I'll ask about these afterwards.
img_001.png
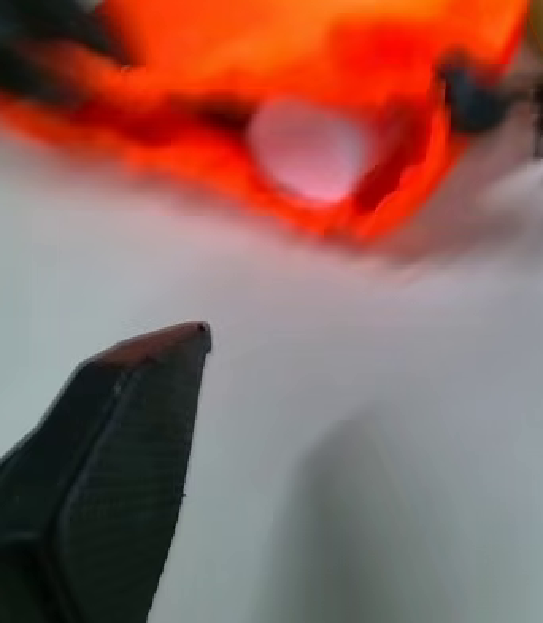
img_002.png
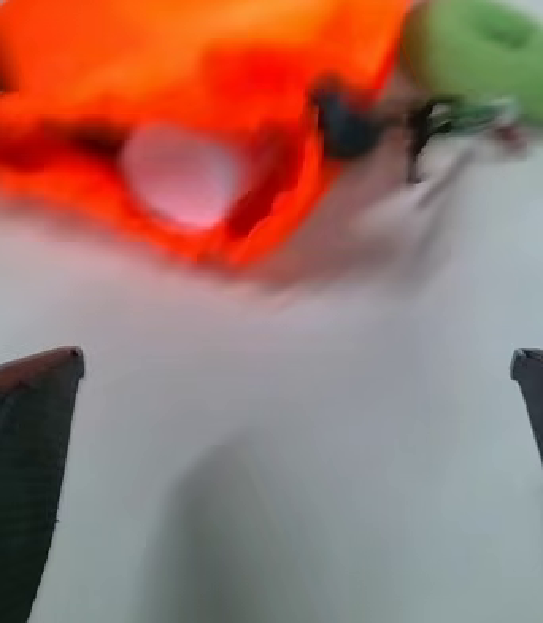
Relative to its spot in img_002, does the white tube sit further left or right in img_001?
right

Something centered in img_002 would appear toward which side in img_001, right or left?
right

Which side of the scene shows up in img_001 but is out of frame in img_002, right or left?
left

